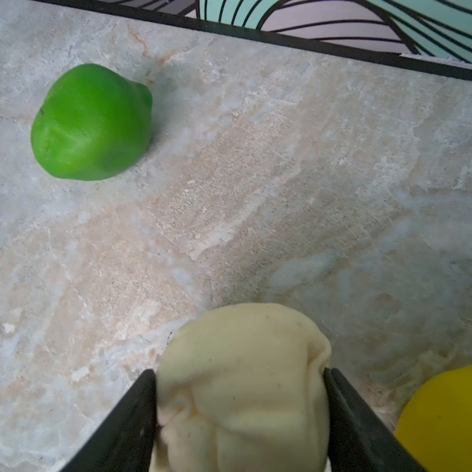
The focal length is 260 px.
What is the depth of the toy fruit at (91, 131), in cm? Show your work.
Actual size: about 5.6 cm
Opposite edges: (70, 178), (117, 74)
Apparent size = sqrt((117 - 70)^2 + (178 - 74)^2) = 114 px
Distance = focal length * actual size / apparent size = 260 * 5.6 / 114 = 12.8 cm
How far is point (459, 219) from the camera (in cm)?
13.8
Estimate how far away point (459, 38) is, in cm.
16.1
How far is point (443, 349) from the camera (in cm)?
12.5
